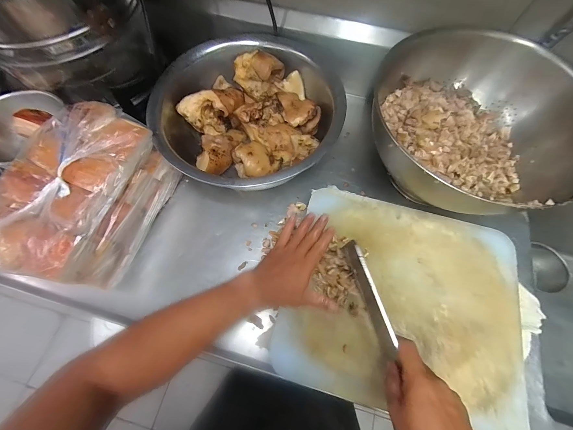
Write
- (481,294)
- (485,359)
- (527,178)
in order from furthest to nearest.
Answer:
(527,178) > (481,294) > (485,359)

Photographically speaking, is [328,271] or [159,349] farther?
[328,271]

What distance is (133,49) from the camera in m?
0.59

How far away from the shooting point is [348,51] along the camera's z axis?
631 millimetres

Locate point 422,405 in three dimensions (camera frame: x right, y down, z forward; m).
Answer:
(0.146, 0.204, 0.272)

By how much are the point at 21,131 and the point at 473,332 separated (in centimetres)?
92.1

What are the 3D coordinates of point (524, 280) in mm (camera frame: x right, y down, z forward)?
(489, 133, 522)

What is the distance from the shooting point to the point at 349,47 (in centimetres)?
62.5

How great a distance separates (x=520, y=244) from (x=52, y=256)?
2.764 ft

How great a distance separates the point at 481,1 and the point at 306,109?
1.269 ft

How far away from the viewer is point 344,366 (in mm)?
399

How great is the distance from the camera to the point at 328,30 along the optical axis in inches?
23.09

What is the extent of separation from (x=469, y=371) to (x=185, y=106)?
71.2 centimetres

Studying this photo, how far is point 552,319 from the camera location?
2.765 feet

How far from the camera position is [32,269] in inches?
14.24

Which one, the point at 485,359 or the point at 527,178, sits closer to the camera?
the point at 485,359

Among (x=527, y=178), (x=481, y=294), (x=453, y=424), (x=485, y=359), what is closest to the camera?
(x=453, y=424)

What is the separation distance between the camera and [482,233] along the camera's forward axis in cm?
48.9

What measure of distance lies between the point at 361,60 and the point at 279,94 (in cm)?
24.0

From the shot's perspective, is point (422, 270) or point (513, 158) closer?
point (422, 270)

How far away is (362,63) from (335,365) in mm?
681

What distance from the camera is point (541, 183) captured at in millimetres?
488

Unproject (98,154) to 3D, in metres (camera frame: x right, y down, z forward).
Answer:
(-0.311, -0.101, 0.422)
